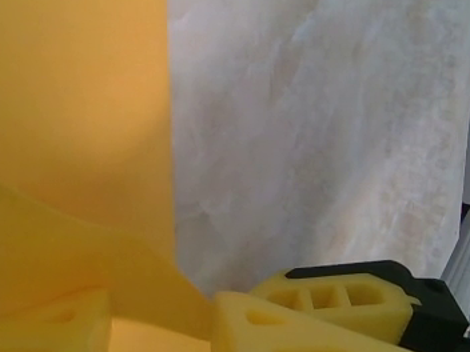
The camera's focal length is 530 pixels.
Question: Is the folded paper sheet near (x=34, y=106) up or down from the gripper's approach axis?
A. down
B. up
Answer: B.

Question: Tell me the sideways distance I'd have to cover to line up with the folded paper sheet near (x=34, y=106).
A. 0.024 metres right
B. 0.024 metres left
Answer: B.

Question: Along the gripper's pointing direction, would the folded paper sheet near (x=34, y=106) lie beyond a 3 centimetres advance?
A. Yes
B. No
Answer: B.

